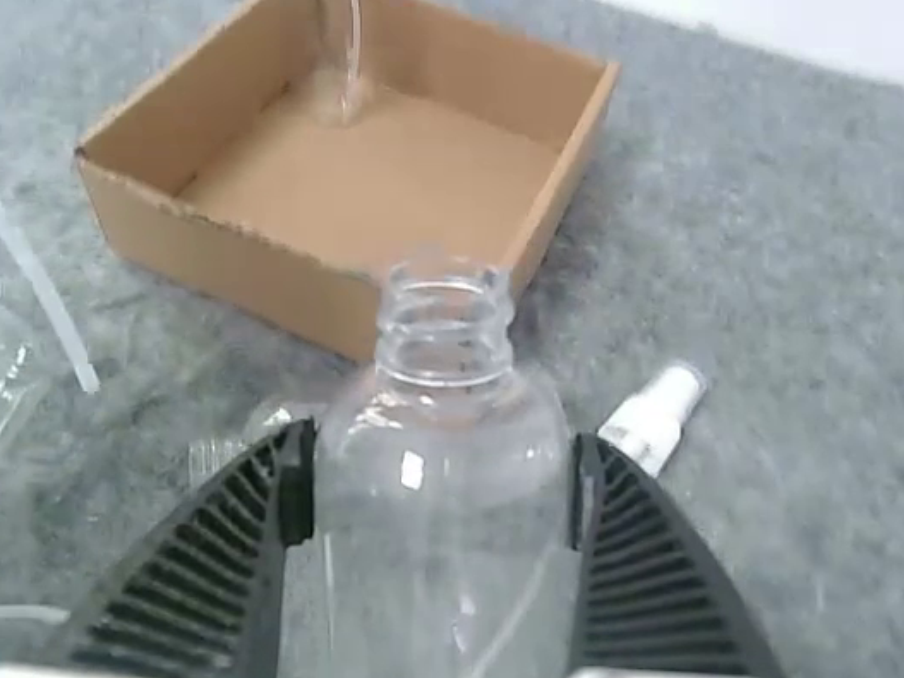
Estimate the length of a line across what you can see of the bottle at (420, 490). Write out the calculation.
Physical size: about 4.1 cm
Endpoints: (316, 490), (568, 490)
Apparent size = 568 - 316 = 252 px
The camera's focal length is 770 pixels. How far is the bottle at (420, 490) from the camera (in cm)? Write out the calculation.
Depth = focal length * physical size / apparent size = 770 * 4.1 / 252 = 12.5 cm
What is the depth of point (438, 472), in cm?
11.9
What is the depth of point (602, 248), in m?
0.337
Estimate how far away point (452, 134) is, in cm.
37.4
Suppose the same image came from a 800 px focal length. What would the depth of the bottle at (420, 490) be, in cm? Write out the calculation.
Depth = focal length * physical size / apparent size = 800 * 4.1 / 252 = 13.0 cm
